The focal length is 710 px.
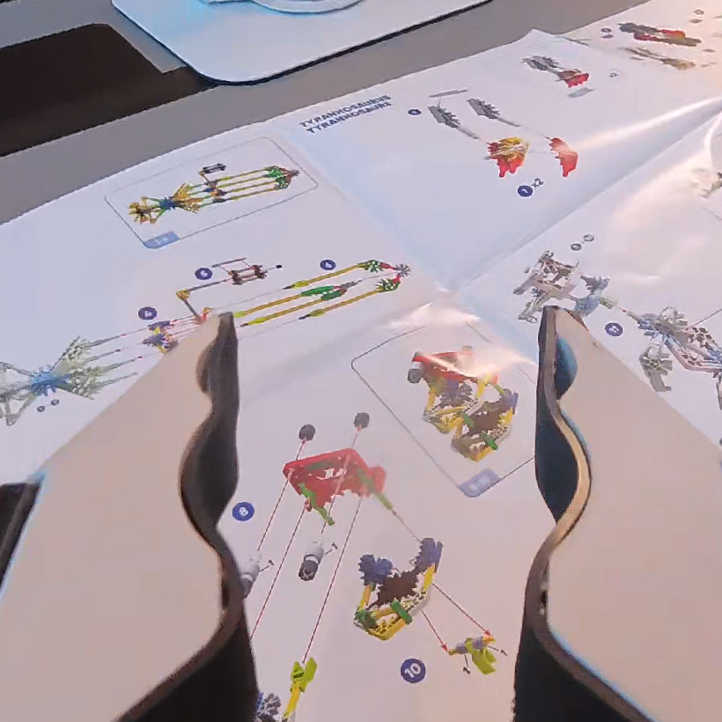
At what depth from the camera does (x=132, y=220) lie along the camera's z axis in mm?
334

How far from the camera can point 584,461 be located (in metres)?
0.094

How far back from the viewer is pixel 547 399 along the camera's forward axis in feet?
0.388

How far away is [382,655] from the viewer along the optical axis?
19.9 cm

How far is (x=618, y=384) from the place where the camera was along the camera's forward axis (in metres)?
0.109

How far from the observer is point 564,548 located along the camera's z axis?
0.263 feet

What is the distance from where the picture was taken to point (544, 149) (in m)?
0.357

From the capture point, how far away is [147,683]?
0.067 meters

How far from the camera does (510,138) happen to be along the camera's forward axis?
0.368 metres
